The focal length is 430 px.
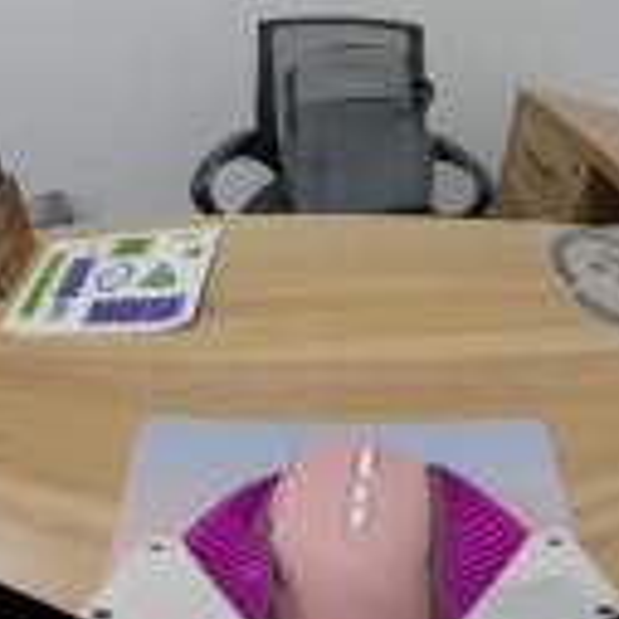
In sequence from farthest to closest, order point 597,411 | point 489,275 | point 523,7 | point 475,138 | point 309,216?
point 475,138, point 523,7, point 309,216, point 489,275, point 597,411

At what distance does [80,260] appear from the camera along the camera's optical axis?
0.392m

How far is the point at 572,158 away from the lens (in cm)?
75.9

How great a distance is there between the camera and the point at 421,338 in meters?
0.308

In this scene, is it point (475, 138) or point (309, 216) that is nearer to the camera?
point (309, 216)

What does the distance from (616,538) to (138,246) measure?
1.539 ft

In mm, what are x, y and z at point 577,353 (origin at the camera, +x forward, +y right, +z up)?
(290, 211, -36)

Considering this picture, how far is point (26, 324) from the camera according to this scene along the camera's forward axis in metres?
0.325

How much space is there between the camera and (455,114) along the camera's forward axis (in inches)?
54.60

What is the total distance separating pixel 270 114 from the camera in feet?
3.292

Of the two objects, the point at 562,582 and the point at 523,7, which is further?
the point at 523,7

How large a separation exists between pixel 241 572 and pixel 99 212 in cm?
190.0

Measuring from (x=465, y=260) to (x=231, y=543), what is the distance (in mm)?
343

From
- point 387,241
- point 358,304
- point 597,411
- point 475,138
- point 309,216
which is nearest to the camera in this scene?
point 597,411

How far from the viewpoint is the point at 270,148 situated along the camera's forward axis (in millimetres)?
1049

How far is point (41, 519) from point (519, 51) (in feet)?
5.641

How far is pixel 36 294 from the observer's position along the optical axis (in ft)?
1.158

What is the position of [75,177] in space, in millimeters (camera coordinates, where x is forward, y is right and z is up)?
(1563, -1013, 553)

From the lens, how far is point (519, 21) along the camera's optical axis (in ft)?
3.664

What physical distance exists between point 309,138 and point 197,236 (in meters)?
0.569

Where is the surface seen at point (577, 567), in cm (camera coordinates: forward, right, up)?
(6.7, 5.8, -5.9)

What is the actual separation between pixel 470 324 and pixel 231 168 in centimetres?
144.7

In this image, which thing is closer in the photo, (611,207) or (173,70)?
(611,207)
